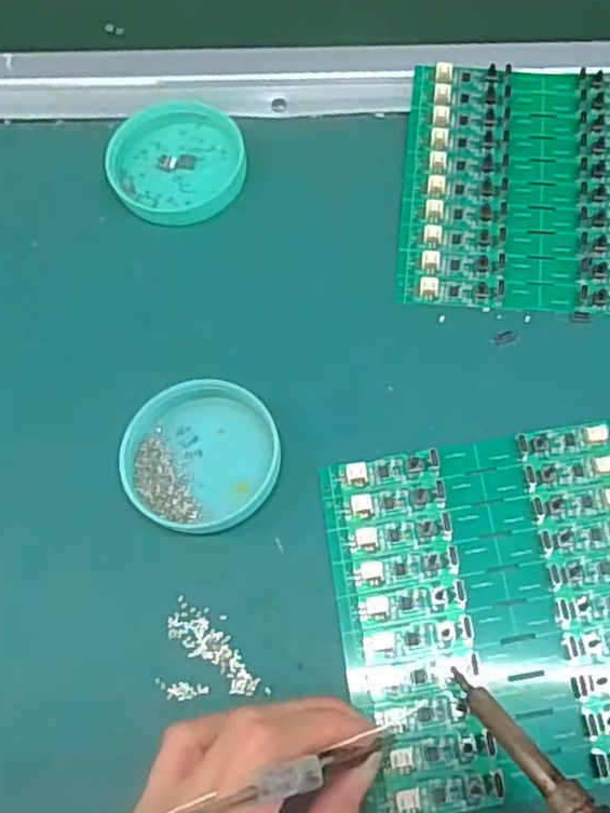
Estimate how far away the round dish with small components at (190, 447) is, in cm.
30.8
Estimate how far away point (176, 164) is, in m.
0.359
